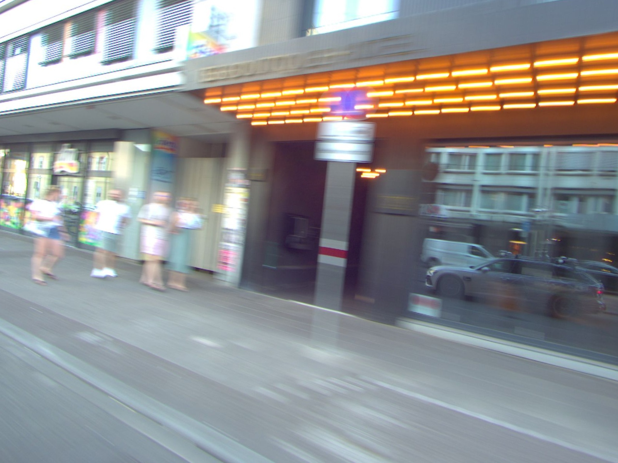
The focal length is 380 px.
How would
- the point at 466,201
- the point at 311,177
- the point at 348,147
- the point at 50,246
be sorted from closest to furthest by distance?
1. the point at 348,147
2. the point at 466,201
3. the point at 50,246
4. the point at 311,177

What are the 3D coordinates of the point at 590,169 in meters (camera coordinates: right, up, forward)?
(3.77, 0.80, 5.00)

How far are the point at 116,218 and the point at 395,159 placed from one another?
586 cm

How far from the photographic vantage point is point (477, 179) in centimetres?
604

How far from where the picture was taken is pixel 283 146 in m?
8.13

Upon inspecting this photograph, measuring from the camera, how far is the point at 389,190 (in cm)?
635

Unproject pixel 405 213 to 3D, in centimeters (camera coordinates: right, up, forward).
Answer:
(158, 27, 617)

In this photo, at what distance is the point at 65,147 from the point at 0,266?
5307mm

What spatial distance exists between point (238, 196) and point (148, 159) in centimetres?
337

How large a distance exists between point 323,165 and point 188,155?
4.14m

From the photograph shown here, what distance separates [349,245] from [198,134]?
5.18m

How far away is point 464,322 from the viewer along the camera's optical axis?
6.03 meters

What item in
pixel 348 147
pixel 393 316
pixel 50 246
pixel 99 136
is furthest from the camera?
pixel 99 136

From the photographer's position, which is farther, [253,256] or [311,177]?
[311,177]

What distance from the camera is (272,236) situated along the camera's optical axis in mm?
8145

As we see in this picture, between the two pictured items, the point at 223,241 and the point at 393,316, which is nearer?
the point at 393,316

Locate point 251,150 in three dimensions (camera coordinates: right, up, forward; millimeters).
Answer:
(-1195, 1636, 8079)

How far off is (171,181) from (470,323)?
8.39 metres

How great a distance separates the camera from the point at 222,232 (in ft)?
31.4

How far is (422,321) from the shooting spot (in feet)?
19.9

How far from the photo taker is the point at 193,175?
33.8 ft

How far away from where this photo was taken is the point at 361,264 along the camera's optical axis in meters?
12.3

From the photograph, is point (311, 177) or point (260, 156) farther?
point (311, 177)
